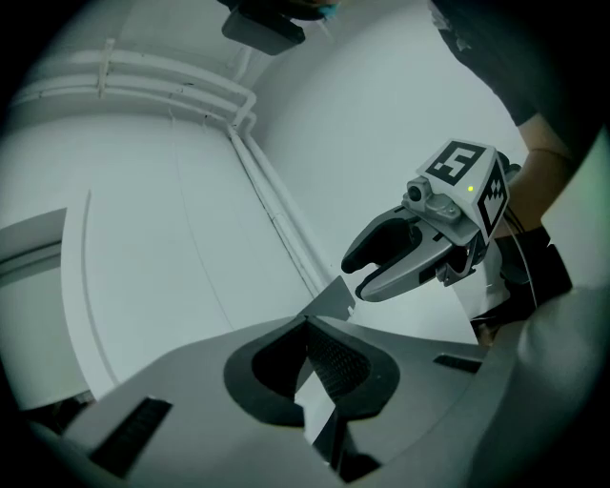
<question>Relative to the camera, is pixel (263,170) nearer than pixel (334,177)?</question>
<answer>No.</answer>
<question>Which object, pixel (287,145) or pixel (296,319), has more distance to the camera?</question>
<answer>Pixel (287,145).</answer>
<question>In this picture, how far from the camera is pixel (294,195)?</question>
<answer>Around 106.4 cm.</answer>
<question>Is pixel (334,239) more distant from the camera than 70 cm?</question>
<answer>Yes.</answer>
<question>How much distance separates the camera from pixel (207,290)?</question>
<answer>Around 50.5 cm.</answer>
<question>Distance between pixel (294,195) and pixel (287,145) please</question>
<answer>Around 44.4 cm.</answer>
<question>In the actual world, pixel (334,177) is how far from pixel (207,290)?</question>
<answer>Around 96.2 cm.</answer>
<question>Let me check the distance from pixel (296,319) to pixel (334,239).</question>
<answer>Around 89.9 cm.</answer>
